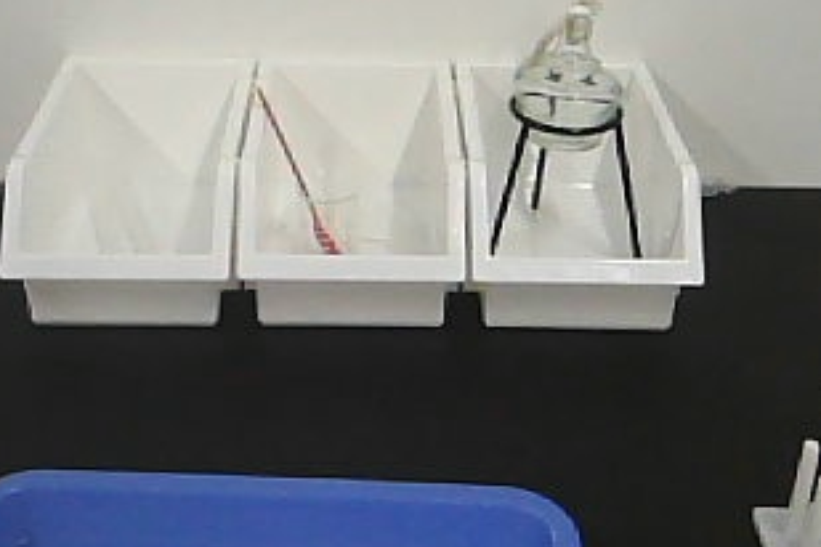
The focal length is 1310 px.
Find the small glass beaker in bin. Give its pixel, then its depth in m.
(330, 205), 1.043 m
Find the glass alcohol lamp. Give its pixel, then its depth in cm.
(569, 107), 94.0 cm
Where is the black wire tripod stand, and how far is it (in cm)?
(636, 237), 99.4 cm
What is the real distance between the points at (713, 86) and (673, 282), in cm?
24.1
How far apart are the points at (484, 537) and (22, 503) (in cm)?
25.6
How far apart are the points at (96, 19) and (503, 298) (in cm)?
39.8
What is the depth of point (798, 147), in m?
1.08
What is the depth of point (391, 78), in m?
1.05
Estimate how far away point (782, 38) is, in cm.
104.2
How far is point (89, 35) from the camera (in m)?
1.05
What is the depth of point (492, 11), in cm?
103.6
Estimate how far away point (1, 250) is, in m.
0.88
